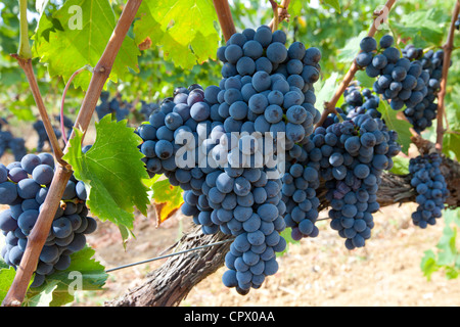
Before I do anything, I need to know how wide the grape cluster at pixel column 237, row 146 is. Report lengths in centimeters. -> 13.6 cm.
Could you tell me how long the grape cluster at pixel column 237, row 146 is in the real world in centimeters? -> 22.1 cm.
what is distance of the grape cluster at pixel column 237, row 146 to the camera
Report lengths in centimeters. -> 44.7 cm.
